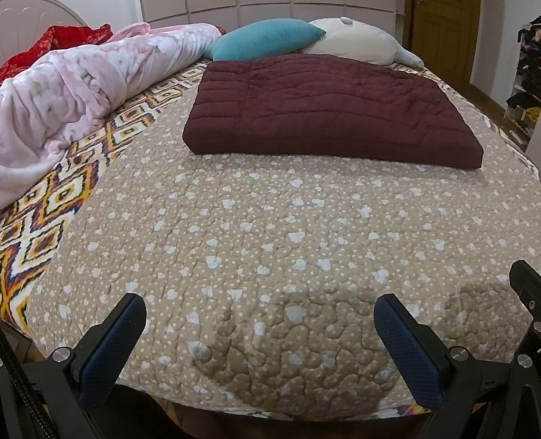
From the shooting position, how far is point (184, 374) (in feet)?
0.663

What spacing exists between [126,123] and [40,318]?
1.753ft

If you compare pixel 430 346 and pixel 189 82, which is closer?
pixel 430 346

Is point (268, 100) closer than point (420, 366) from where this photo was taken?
No

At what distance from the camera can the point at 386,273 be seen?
0.250 meters

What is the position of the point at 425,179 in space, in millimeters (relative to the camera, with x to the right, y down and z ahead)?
(232, -59, 355)

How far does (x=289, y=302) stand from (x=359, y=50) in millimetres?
969

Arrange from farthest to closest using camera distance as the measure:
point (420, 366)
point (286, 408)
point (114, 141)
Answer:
point (114, 141) → point (286, 408) → point (420, 366)

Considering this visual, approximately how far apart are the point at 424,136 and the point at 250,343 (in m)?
0.377

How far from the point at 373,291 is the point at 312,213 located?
0.122 m

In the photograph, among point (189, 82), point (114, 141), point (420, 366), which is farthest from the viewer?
point (189, 82)

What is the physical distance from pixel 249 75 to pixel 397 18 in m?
2.446

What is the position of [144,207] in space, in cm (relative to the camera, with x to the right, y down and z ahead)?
(-17.2, -1.6, 34.3)

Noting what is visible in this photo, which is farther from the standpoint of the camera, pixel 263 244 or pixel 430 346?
pixel 263 244

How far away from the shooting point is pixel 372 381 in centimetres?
19.0

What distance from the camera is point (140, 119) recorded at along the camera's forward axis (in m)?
0.604

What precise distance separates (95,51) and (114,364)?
0.840 metres

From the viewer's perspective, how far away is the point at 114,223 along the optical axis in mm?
323

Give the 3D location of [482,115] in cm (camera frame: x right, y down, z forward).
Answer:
(62.2, -30.1, 57.0)

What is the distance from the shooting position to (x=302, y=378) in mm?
196

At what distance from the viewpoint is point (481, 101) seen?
2.067 metres

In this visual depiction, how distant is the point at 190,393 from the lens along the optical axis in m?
0.198

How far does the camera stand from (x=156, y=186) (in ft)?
1.228
